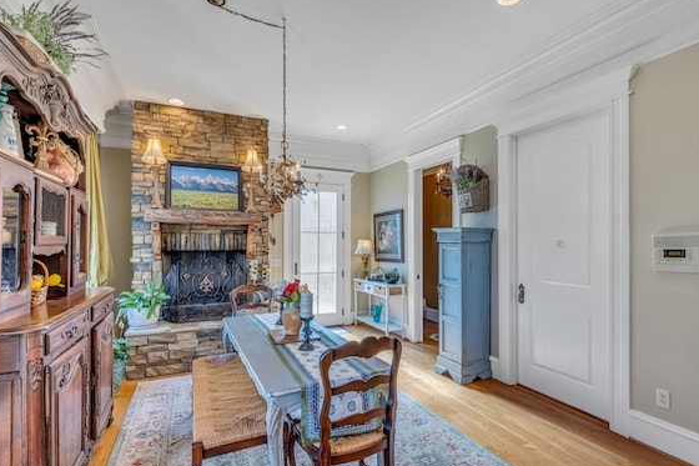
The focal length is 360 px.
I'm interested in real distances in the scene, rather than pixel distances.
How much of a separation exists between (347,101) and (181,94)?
1848 millimetres

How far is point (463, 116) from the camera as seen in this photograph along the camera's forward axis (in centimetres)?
400

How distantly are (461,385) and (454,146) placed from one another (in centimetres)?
260

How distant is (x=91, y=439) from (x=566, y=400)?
140 inches

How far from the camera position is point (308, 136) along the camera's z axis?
548 centimetres

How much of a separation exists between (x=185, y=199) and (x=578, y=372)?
4.45 m

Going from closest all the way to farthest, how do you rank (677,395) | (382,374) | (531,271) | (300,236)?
(382,374), (677,395), (531,271), (300,236)

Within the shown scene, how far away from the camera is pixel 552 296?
3118 millimetres

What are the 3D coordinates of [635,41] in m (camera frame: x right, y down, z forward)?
(1.99, -1.32, 2.43)

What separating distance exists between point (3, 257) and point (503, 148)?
3.70 m

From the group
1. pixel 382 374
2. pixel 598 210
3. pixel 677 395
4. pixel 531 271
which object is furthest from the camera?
pixel 531 271

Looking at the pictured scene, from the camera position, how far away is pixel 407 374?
378cm

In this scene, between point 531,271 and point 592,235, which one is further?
point 531,271

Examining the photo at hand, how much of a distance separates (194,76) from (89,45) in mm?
829

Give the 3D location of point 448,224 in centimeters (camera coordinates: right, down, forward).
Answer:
(182, -16, 643)

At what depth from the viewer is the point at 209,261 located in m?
4.57

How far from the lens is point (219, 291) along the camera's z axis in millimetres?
4581

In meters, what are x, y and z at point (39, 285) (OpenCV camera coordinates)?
(-1.71, 0.29, 2.01)

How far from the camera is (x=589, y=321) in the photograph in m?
2.81

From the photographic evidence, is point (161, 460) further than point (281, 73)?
No

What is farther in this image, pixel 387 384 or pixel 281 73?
pixel 281 73

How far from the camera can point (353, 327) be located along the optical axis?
566cm

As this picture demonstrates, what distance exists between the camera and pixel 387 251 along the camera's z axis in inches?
216
